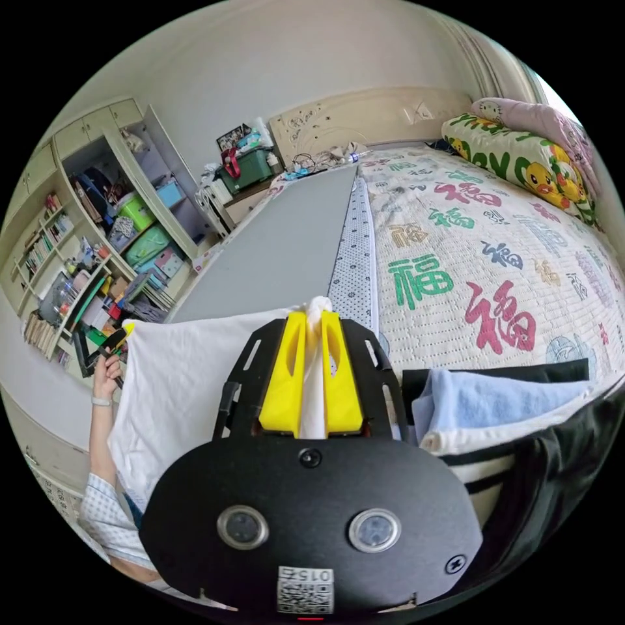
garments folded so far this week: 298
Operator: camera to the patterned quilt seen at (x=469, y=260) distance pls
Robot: 9.2 inches
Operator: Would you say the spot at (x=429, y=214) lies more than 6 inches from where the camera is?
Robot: Yes
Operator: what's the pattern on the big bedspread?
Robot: colourful Chinese characters
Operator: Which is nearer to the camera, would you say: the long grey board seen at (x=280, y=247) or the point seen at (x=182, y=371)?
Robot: The point seen at (x=182, y=371)
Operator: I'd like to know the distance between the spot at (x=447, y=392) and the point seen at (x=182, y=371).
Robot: 15.1 inches
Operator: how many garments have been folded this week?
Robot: 298 garments
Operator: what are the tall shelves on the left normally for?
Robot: storing books and belongings
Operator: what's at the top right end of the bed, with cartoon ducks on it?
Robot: a rolled-up blanket or pillow
